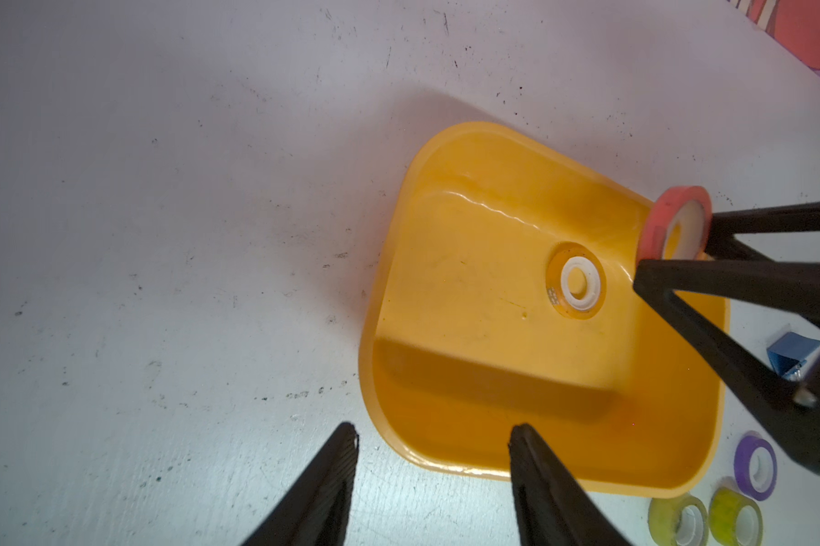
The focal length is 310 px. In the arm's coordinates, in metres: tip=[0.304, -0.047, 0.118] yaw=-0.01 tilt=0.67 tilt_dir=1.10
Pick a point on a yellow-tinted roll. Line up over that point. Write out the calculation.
Yellow-tinted roll: pixel (576, 282)
Spot straight below the gripper: (375, 374)
Error right in the picture: about 0.161 m
Error up in the picture: about 0.059 m
Picture right, in the arm's axes = (cos(yaw), sin(yaw)) = (cos(-0.01), sin(-0.01)) = (1.000, -0.010)
Picture up, in the arm's axes = (-sin(yaw), cos(yaw)) = (0.010, 1.000)
Move = error right * picture right + error up * picture up = 0.161 * (1.000, -0.010) + 0.059 * (0.010, 1.000) = (0.162, 0.057) m
New position = tip + move = (0.304, -0.047) + (0.162, 0.057) = (0.466, 0.010) m
Distance to move = sqrt(0.162^2 + 0.057^2) = 0.172 m
Lined up to begin with (within 0.02 m)? 0.172 >= 0.02, so no
